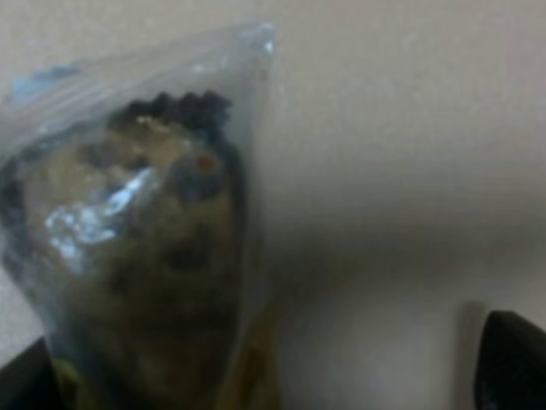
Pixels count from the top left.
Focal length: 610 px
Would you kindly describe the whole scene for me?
This is a blurry close-up of a pale beige surface with a shiny, transparent wrapped item on the left, tan and brown with dark patches. Dark shapes that look like gripper fingers intrude at the bottom left and bottom right corners. A soft shadow falls across the otherwise empty surface on the right.
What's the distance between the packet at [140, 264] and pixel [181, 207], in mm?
10
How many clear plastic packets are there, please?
Just one.
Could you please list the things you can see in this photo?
I can see a clear plastic packet with something brownish inside, a pale surface, and dark gripper parts at the lower edges.
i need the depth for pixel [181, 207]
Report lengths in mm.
87
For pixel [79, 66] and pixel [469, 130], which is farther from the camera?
pixel [469, 130]
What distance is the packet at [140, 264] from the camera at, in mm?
87
